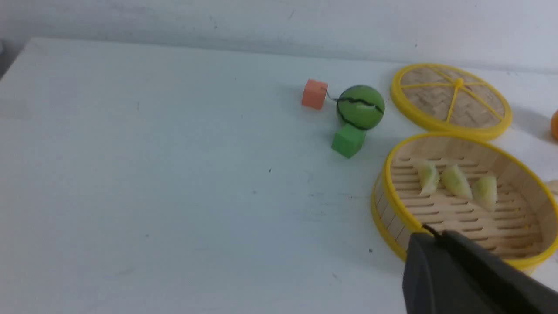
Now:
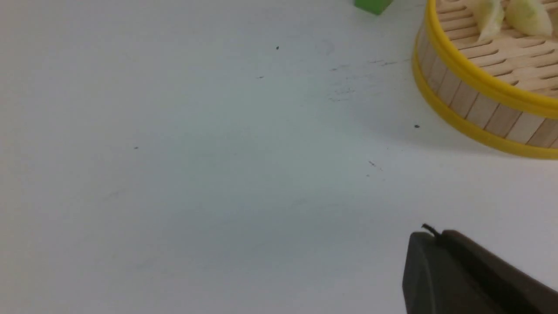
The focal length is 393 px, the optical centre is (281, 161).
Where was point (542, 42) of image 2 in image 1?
[465, 203]
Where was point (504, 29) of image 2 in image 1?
[439, 188]
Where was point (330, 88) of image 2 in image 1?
[307, 210]
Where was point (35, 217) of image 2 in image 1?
[54, 287]
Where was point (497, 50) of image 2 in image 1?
[433, 204]
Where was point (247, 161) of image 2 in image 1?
[236, 262]
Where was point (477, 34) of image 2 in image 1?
[419, 189]
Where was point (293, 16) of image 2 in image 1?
[284, 146]
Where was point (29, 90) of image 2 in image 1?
[62, 173]
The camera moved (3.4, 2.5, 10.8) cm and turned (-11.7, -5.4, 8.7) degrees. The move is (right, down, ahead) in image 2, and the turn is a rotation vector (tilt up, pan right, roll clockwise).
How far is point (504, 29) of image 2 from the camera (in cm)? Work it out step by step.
Same point in image 1: (439, 188)
Lens distortion: small
With the camera's turn undone = (439, 188) rotated by (11.7, 5.4, -8.7) degrees = (482, 78)
Disparity in y = 78 - 29 = 49 px
Pixels from centre = 78 - 161 = -83 px
Depth = (focal length * move down - pixels from centre * move ahead) / disparity = (393 * 2.5 - (-83) * 10.8) / 49 = (982.5 - (-896.4)) / 49 = 1878.9 / 49 = 38.3 cm
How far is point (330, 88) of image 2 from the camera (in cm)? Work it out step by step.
Same point in image 1: (307, 210)
Lens distortion: small
With the camera's turn undone = (307, 210) rotated by (11.7, 5.4, -8.7) degrees = (345, 122)
Disparity in y = 122 - 88 = 34 px
Pixels from centre = 122 - 161 = -39 px
Depth = (focal length * move down - pixels from centre * move ahead) / disparity = (393 * 2.5 - (-39) * 10.8) / 34 = (982.5 - (-421.2)) / 34 = 1403.7 / 34 = 41.3 cm
